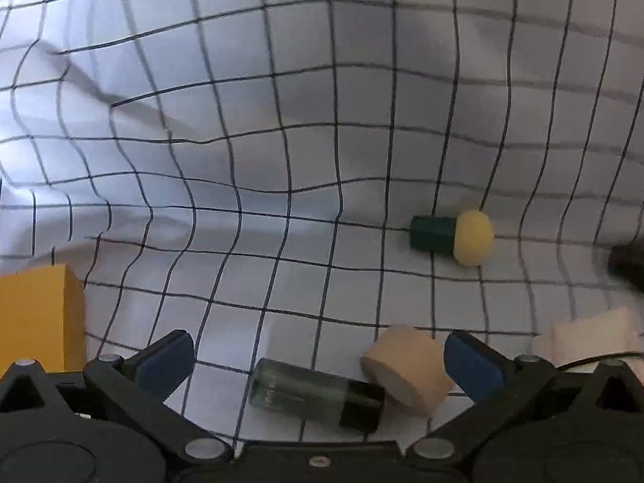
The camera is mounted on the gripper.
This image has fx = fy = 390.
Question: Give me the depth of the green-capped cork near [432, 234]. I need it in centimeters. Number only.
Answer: 23.9

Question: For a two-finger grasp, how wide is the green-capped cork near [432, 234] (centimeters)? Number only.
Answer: 2.8

